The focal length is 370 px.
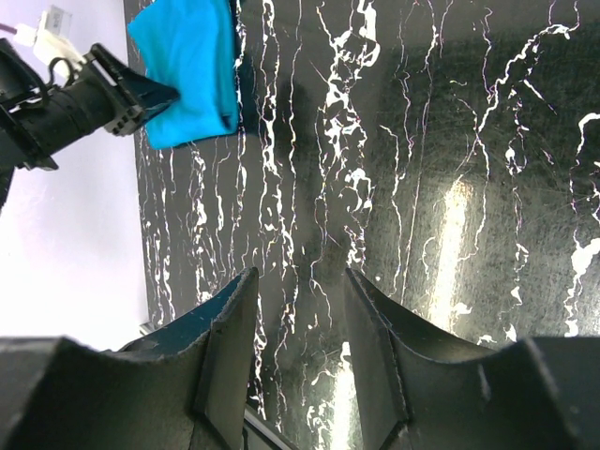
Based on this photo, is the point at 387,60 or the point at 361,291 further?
the point at 387,60

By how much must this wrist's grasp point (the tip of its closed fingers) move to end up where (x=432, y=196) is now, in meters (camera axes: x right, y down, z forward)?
(0.111, -0.047, 0.162)

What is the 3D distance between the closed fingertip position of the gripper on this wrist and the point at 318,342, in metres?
0.314

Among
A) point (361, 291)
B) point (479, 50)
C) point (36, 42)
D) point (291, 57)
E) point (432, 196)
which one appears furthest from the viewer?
point (36, 42)

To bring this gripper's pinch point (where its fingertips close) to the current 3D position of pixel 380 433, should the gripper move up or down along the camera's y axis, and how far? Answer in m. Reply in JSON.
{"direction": "down", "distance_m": 0.027}

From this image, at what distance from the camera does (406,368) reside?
61 millimetres

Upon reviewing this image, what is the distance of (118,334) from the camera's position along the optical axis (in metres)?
0.814

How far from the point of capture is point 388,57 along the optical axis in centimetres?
31.6

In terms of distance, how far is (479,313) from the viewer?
299 millimetres

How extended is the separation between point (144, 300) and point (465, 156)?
742mm

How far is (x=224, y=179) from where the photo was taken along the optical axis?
517mm

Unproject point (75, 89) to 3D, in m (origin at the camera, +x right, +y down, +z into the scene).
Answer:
(-0.274, -0.167, 0.435)

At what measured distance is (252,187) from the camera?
47.6cm

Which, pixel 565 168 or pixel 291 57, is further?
pixel 291 57

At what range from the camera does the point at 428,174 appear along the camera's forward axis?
12.18 inches

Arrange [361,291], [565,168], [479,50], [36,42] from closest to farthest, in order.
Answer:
[361,291]
[565,168]
[479,50]
[36,42]

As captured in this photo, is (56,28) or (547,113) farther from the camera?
(56,28)

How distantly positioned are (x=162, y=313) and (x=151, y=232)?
170 millimetres

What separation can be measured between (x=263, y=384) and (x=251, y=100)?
39.7 centimetres

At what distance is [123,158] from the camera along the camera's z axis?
72.6 centimetres

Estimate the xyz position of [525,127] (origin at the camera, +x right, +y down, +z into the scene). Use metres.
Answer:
(0.155, -0.071, 0.255)

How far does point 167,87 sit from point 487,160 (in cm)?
43.2

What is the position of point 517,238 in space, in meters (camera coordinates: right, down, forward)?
(0.158, 0.007, 0.270)

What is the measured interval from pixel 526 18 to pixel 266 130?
276 mm

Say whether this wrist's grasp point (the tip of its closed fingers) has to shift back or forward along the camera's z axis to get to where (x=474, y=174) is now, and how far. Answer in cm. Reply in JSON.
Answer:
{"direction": "forward", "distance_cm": 13.5}

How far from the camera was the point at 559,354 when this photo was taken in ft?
0.109

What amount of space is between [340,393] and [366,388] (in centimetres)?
36.1
